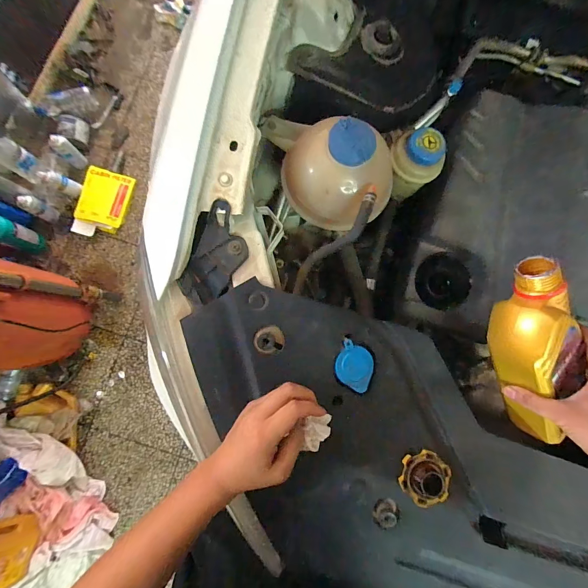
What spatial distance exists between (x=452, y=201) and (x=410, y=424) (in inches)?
14.00

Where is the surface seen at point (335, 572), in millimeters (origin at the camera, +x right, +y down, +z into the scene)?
(55, 365, 405)

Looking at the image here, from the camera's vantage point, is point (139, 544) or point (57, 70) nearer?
point (139, 544)

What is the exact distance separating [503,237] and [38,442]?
1511 millimetres

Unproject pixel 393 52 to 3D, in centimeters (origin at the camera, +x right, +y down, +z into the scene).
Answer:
(15.7, -37.9, 48.4)

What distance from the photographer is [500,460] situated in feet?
1.335

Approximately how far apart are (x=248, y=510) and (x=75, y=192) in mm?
1428

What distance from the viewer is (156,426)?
4.166ft

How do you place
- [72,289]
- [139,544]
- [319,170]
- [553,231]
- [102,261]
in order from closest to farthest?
[139,544] < [319,170] < [553,231] < [72,289] < [102,261]

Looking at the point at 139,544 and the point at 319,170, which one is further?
the point at 319,170

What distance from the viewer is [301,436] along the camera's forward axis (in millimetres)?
341

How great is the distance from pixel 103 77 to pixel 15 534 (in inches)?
73.67

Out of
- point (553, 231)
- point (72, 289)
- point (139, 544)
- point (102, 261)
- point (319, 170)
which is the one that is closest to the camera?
point (139, 544)

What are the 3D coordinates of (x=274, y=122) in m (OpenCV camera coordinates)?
(-0.030, -0.259, 0.465)

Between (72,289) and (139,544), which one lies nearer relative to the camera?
(139,544)

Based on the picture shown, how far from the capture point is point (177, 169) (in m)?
0.431

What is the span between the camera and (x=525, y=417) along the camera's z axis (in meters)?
0.417

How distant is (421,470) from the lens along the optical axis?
14.96 inches

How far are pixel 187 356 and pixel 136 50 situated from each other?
1823mm

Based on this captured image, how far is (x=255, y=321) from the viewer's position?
384 millimetres

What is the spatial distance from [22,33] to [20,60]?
96 millimetres

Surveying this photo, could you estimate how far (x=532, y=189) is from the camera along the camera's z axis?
49.6cm

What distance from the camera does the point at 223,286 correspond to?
0.393 m
